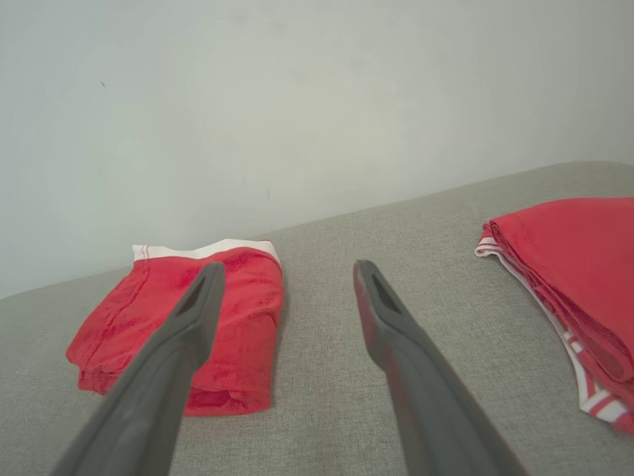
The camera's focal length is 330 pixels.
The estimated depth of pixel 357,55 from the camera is 48.2 cm.
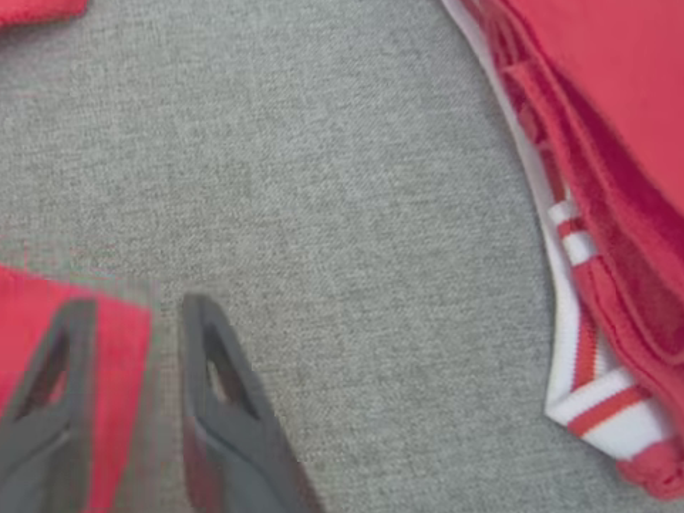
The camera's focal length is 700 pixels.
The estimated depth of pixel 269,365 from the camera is 15.3 cm.
